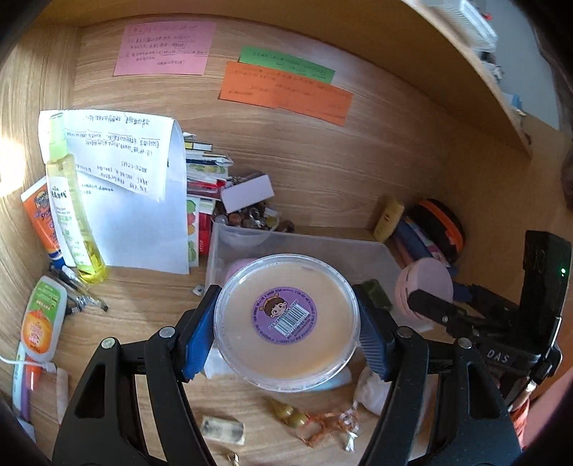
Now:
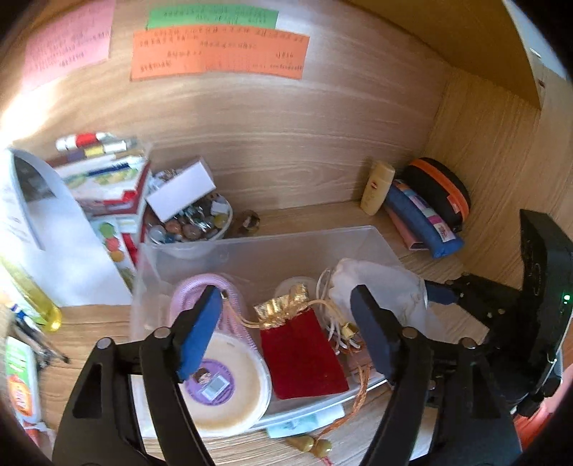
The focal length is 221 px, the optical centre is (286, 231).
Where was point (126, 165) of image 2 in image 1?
[213, 162]
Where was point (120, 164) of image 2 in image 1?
[209, 160]
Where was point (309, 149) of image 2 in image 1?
[340, 181]
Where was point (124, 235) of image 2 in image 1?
[200, 214]
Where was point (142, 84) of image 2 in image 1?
[226, 104]
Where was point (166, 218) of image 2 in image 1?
[231, 211]
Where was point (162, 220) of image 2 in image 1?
[227, 212]
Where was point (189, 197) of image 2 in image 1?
[254, 198]
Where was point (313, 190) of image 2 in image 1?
[337, 215]
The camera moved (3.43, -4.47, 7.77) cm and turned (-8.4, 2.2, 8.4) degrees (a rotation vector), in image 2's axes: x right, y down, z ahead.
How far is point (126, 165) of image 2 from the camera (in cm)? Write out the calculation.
Match in image 1: (213, 162)
Lens distortion: too large to triangulate
Depth ≈ 15.4 cm
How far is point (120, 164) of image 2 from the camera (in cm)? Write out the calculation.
Match in image 1: (209, 160)
Lens distortion: too large to triangulate
Depth ≈ 14.9 cm
